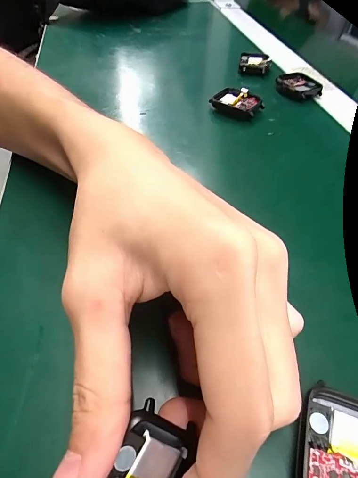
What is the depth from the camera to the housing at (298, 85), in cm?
32.1
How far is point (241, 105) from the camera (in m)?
0.288
